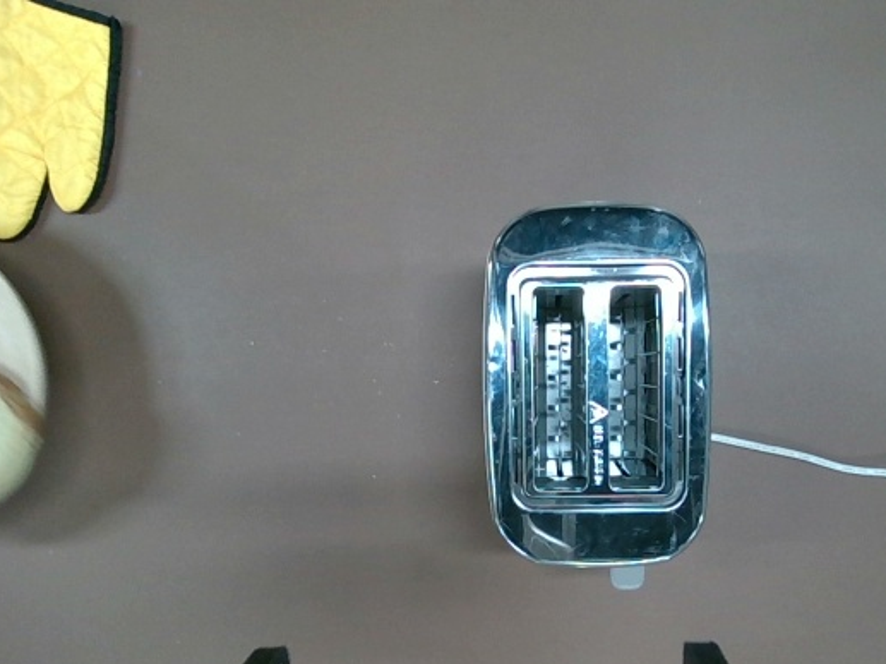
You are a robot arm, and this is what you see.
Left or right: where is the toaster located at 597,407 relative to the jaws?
right
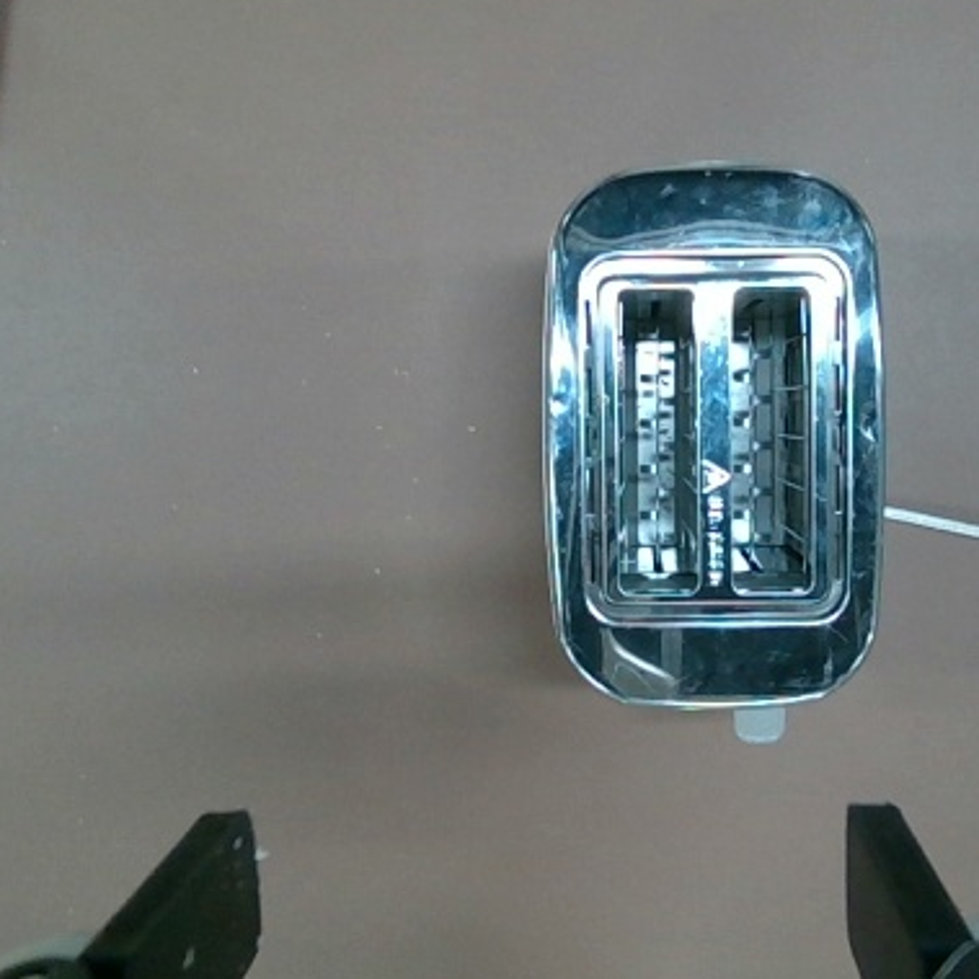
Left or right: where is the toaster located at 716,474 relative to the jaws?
right
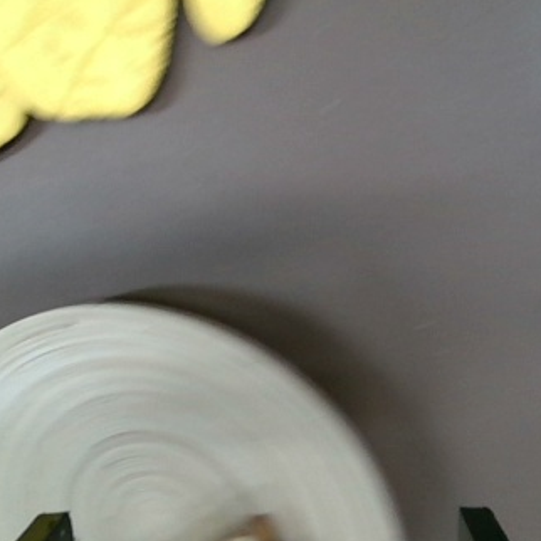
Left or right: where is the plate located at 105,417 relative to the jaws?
left
